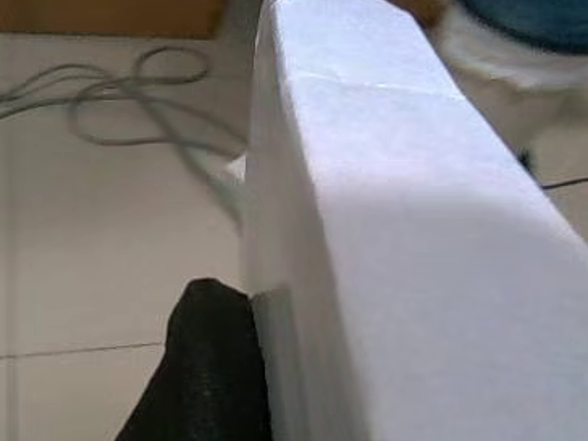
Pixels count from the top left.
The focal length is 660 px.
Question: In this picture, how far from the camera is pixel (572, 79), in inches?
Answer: 38.8

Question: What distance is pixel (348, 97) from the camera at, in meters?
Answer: 0.083

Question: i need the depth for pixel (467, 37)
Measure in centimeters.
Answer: 97.1

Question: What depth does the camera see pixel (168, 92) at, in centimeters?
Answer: 111.8

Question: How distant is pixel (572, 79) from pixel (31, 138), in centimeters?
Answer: 79.9

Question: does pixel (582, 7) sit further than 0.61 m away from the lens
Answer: Yep

